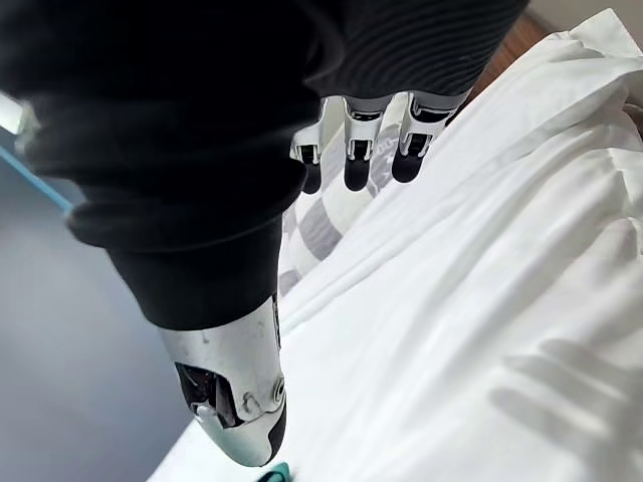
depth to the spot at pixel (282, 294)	88.8 cm
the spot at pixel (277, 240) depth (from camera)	7.0 cm
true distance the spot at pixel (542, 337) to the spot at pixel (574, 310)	3.2 cm
